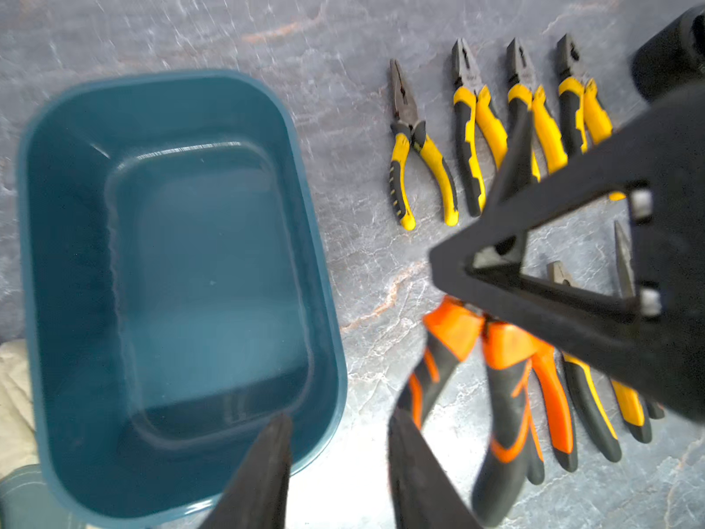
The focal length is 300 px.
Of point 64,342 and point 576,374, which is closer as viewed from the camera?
point 64,342

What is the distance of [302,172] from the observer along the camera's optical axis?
0.633 feet

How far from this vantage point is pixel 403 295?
265 millimetres

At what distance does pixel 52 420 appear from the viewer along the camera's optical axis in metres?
0.147

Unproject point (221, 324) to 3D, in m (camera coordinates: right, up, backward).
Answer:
(-0.102, -0.044, -0.226)

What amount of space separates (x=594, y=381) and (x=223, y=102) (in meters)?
0.388

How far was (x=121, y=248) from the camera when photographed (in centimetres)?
21.8

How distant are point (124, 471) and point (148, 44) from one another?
0.316 m

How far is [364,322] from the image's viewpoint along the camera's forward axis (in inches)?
10.02

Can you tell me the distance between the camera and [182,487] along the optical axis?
0.170 m

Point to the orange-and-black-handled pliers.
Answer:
(502, 362)

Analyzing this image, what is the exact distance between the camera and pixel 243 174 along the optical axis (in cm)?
24.7

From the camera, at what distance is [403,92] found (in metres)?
0.288

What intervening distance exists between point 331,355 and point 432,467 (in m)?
0.130

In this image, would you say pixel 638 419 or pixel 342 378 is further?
pixel 638 419

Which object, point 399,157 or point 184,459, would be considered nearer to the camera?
point 184,459

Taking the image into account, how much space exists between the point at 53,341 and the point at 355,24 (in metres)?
0.347

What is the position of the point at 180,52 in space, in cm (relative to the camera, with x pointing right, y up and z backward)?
(-15.6, 18.0, -25.7)
